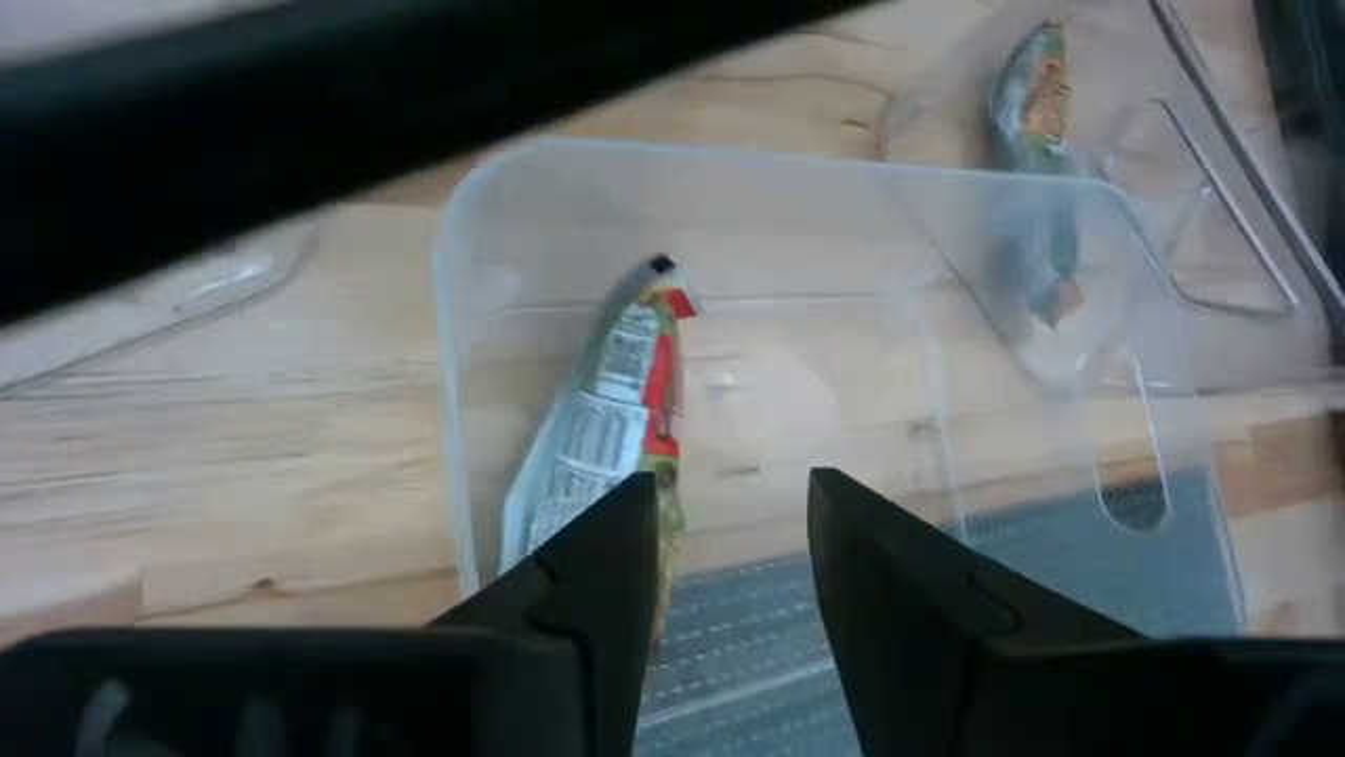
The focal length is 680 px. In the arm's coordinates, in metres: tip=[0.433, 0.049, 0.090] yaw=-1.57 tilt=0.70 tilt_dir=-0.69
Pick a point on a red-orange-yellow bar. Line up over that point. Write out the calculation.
Red-orange-yellow bar: at (610, 411)
Where the gripper would land: (560, 506)
Offset right in the image ≈ 0.001 m
Offset up in the image ≈ 0.022 m
Image right, in the arm's axes = (cos(yaw), sin(yaw)) = (cos(-1.57), sin(-1.57)) = (0.001, -1.000)
Image up, in the arm's axes = (-sin(yaw), cos(yaw)) = (1.000, 0.001)
Move = offset right × image right + offset up × image up = 0.001 × (0.001, -1.000) + 0.022 × (1.000, 0.001) = (0.022, -0.001) m
Goal = tip + move = (0.433, 0.049) + (0.022, -0.001) = (0.455, 0.048) m
Distance to move = √(0.022² + (-0.001)²) = 0.022 m
Already lined up (within 0.02 m)? 0.022 ≥ 0.02, so no
